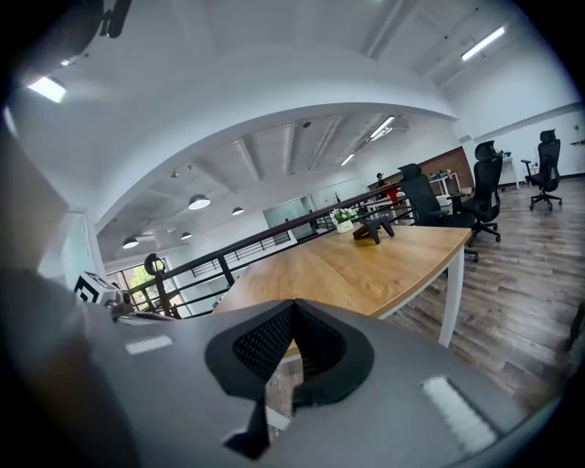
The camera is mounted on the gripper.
Along the camera's viewing axis, the point at (384,117) is 3.09 meters out.
Along the viewing axis, the point at (202,198) lies beyond the point at (381,264) by 2.24 meters.
In camera coordinates, the point at (258,217) has a depth of 6.12 meters.
The point at (315,132) sits 3.81 meters from the camera.
By my estimate, the point at (352,186) is 6.09 meters from the camera.
Relative to the camera, the point at (293,186) sits at a depth of 6.30 meters.
In the real scene, the point at (381,264) and the point at (293,186) are separated by 6.37 meters, point to point.
